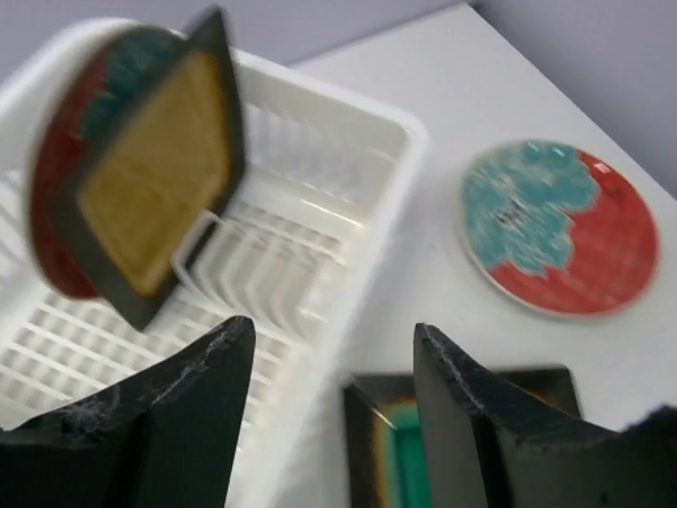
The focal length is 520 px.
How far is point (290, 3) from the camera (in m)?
0.56
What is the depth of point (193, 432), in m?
0.10
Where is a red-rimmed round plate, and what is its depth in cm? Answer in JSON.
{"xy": [558, 230], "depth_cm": 54.3}
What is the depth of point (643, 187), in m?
0.59
